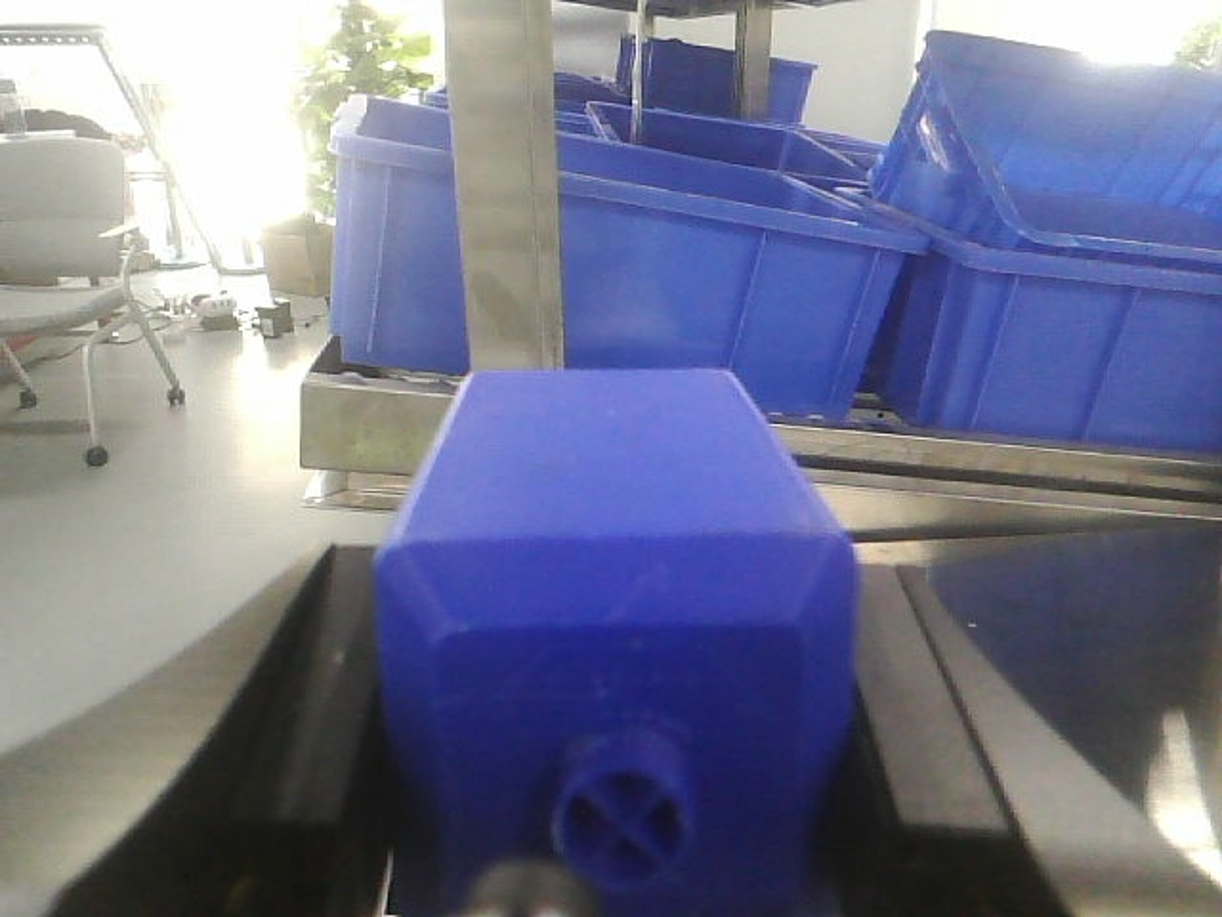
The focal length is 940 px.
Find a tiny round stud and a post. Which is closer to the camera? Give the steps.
Tiny round stud: pixel (621, 816), depth ≈ 7.9 cm
Post: pixel (506, 193), depth ≈ 57.6 cm
Compare the depths: 7.9 < 57.6
Answer: tiny round stud
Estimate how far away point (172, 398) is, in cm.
305.6
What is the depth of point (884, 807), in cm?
7.4
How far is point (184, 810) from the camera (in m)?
0.07
